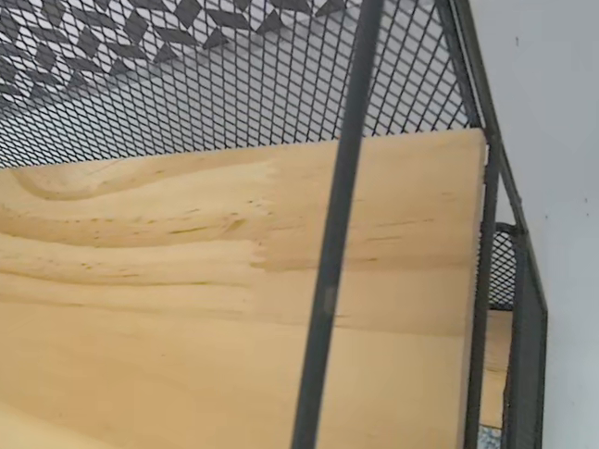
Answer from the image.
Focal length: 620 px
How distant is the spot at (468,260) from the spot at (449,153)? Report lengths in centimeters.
I get 3.0 cm.
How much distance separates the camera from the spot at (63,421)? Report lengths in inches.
Close to 7.6 in.
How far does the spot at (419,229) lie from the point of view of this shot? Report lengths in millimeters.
170 mm.
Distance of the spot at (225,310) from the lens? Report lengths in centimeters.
18.7 cm from the camera.
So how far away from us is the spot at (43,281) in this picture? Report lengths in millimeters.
217 mm or so.
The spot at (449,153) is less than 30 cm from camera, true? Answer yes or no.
Yes
